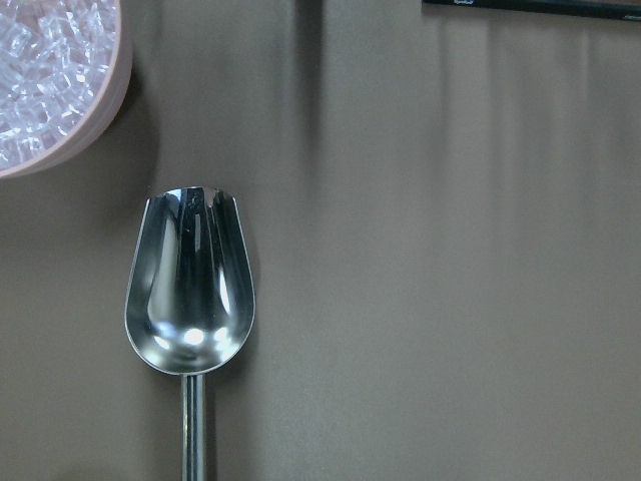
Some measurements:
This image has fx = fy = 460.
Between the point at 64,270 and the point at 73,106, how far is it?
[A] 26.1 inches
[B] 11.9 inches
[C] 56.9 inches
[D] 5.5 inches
D

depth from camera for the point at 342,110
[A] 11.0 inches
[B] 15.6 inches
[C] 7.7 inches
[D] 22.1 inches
B

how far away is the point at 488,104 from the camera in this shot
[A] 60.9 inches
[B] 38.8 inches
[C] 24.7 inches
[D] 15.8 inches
D

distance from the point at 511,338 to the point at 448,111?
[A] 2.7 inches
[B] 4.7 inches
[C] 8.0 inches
C

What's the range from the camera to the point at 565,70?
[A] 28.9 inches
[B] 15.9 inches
B

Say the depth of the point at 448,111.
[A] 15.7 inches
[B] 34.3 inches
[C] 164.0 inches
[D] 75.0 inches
A

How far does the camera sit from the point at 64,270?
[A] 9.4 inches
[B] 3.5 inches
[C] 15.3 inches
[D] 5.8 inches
C

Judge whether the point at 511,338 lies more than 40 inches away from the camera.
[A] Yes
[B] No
B

